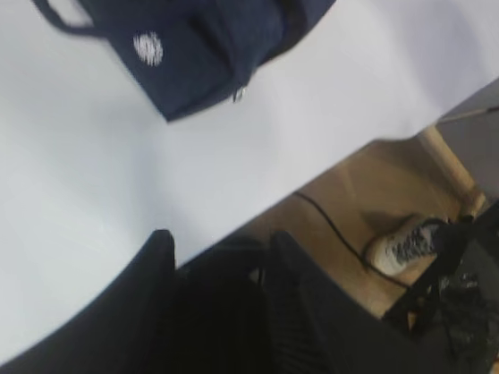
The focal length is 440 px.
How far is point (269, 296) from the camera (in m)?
0.112
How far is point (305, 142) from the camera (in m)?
0.501
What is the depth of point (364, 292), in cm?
147.9
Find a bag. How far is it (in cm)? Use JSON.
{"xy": [192, 15], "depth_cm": 32.6}
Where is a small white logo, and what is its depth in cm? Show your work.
Pixel: (147, 43)
Endpoints: (144, 34), (154, 65)
Size in the image = √((154 - 144)² + (65 - 34)²) = 33 px
Physical size ≈ 2.9 cm
Depth = focal length × physical size / size in the image = 440 × 2.9 / 33 = 38.7 cm
